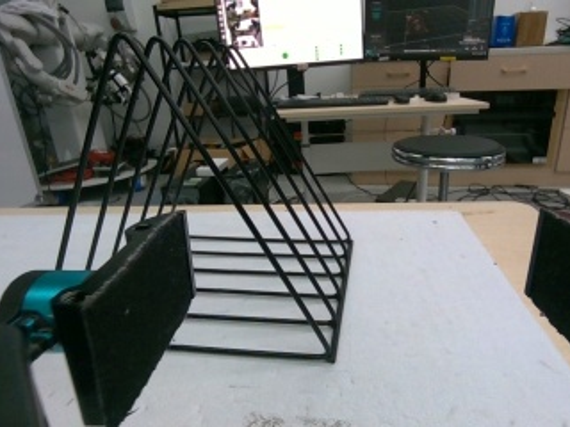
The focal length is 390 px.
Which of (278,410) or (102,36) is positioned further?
(102,36)

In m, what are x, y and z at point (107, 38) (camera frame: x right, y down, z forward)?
(-1.391, -1.388, 3.173)

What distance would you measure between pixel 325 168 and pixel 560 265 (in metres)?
1.883

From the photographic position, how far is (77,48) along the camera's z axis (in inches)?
110.52

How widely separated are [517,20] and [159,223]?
2714 mm

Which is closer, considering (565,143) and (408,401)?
(408,401)

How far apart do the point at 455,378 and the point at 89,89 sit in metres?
3.132

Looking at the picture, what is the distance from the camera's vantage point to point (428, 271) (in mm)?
308

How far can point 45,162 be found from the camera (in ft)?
8.912

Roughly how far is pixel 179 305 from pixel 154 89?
139.98 inches

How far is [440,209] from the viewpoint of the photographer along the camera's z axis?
1.605ft

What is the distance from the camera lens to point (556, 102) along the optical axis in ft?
7.232

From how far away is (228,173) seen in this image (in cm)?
186.9

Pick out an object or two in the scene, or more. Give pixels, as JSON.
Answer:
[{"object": "black wire rack", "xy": [236, 205]}]

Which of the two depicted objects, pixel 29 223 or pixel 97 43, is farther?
pixel 97 43

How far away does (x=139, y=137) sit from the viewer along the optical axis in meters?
3.332

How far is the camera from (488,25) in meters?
1.549

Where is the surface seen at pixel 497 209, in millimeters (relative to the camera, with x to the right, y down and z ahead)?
(271, -6, 469)
